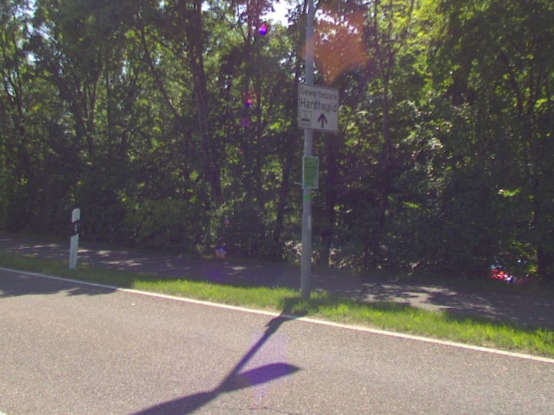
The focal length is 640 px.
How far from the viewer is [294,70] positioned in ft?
53.2

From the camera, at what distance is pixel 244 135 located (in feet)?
57.6

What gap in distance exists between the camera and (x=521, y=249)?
12.7 m

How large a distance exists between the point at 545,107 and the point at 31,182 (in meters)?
18.2

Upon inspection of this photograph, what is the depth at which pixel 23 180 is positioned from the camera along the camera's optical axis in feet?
81.0

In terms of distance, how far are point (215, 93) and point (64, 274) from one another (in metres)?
12.2

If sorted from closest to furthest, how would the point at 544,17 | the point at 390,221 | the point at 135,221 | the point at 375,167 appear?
the point at 544,17 < the point at 390,221 < the point at 375,167 < the point at 135,221

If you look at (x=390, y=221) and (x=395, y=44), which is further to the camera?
(x=395, y=44)

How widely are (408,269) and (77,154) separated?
14405mm

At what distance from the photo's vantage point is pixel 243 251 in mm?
16119

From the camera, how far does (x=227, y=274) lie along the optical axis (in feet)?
41.6

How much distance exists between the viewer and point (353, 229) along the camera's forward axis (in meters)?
16.4

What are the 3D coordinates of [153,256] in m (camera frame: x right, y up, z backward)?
(-3.30, -1.25, -16.91)

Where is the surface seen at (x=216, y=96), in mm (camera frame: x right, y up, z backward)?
(-2051, 3583, -21264)

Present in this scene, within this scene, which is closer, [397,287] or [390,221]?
[397,287]

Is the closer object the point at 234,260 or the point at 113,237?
the point at 234,260

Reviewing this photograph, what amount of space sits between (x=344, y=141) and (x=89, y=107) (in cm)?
1232

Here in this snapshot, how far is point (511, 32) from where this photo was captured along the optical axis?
10.4 metres

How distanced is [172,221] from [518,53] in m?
9.71

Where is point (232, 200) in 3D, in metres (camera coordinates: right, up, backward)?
(-1.32, 0.22, -18.72)

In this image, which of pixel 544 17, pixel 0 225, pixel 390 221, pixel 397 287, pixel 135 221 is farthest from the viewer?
pixel 135 221

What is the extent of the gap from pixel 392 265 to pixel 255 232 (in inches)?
136

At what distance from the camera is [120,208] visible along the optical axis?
19.2 m
